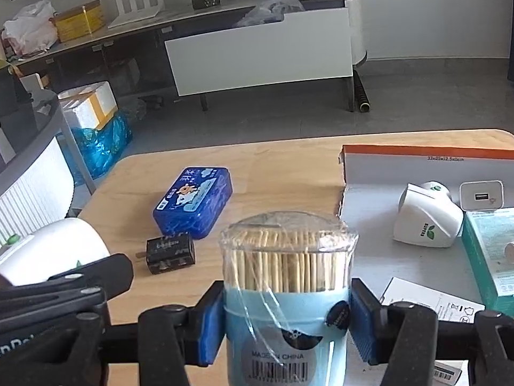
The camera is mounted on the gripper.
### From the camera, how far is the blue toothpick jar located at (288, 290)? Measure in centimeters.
approx. 11.2 centimeters

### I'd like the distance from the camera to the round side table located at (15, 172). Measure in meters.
approx. 0.522 meters

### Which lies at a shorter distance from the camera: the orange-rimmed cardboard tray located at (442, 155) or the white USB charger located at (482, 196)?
the white USB charger

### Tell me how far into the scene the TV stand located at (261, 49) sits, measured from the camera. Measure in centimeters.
approx. 118.3 centimeters

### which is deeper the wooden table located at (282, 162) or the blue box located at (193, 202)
the wooden table

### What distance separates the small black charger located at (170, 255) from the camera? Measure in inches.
approx. 14.0 inches

